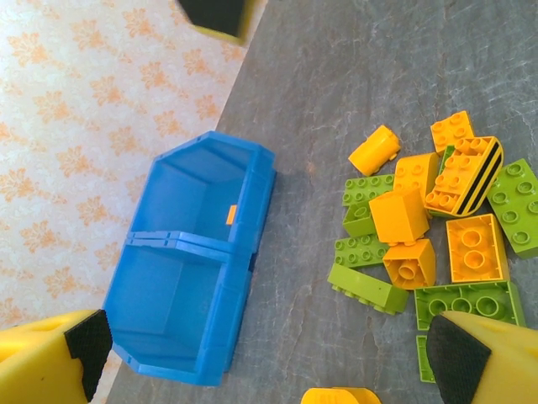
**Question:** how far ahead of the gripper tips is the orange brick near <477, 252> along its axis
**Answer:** Close to 12.9 cm.

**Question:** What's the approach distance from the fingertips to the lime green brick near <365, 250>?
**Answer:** Around 19.5 cm to go.

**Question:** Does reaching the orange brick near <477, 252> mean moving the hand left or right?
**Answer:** I'd say right.

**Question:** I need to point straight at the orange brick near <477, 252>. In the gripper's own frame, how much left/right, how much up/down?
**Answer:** The alignment correction needed for the orange brick near <477, 252> in the tool frame is 14.9 cm to the right and 6.2 cm down.

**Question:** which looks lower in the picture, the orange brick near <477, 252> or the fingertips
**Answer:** In the picture, the fingertips appear lower than the orange brick near <477, 252>.

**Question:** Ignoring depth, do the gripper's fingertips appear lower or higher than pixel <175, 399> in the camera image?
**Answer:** In the camera image, the gripper's fingertips appear higher than pixel <175, 399>.

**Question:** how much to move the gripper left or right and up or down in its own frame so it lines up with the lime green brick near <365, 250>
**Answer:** The gripper should go 9.1 cm to the right and 10.6 cm down.

